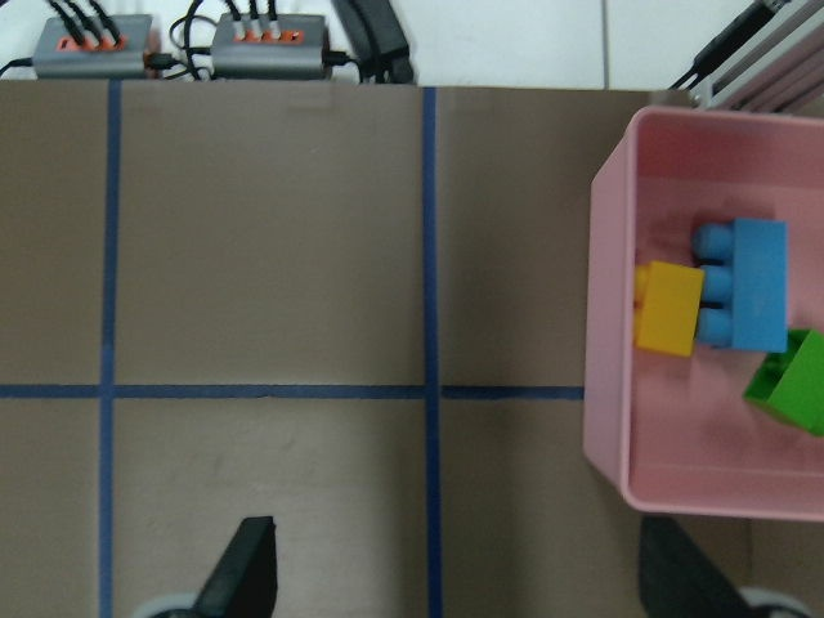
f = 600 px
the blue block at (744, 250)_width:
5.6 cm.
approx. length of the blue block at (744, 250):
9.2 cm.
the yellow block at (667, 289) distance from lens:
41.8 cm.
